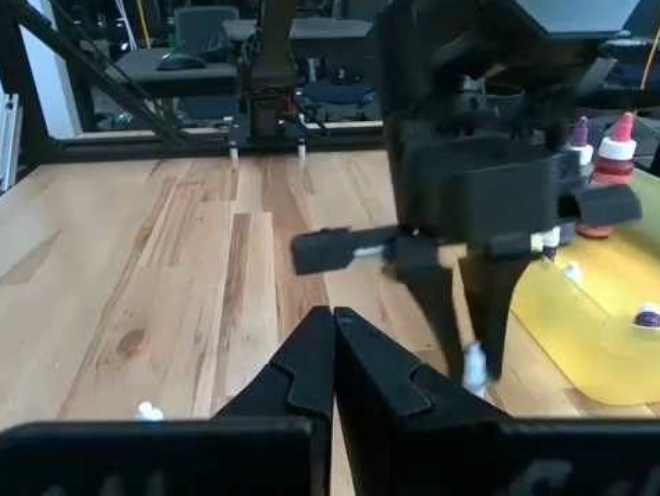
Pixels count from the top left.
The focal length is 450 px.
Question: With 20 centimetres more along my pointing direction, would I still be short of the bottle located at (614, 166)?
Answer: yes

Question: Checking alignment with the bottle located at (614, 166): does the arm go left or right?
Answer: right

